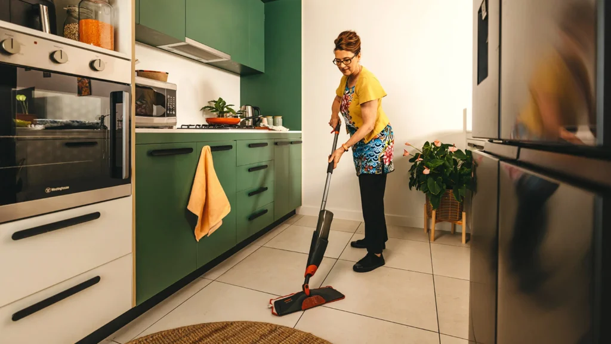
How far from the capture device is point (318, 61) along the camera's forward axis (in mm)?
3309

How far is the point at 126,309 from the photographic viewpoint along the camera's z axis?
1434 millimetres

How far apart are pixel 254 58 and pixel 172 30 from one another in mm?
1134

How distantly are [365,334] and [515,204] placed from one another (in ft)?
4.14

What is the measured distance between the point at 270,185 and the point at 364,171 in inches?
39.1

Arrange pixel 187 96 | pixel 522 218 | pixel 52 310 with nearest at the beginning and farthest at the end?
1. pixel 522 218
2. pixel 52 310
3. pixel 187 96

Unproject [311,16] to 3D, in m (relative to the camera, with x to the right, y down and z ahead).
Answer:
(0.06, -1.58, 3.32)

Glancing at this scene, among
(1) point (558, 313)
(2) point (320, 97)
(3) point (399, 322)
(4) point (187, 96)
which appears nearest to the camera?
(1) point (558, 313)

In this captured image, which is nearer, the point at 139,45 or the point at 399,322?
the point at 399,322

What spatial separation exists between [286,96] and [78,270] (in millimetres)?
2564

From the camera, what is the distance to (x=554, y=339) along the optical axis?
0.82 feet

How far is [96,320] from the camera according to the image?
4.27 ft

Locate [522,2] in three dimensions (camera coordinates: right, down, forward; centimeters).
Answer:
(22, -17, 34)

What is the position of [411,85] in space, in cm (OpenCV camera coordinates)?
(97, -79, 298)

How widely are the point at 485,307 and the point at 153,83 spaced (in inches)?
75.8

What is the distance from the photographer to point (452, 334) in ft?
4.70

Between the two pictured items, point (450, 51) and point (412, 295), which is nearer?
point (412, 295)

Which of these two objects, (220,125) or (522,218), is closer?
(522,218)

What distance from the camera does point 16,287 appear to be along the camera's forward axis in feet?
3.39

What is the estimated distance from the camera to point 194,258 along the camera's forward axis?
73.2 inches

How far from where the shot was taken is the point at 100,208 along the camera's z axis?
4.30ft

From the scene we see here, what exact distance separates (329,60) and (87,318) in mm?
2823

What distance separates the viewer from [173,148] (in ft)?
5.46
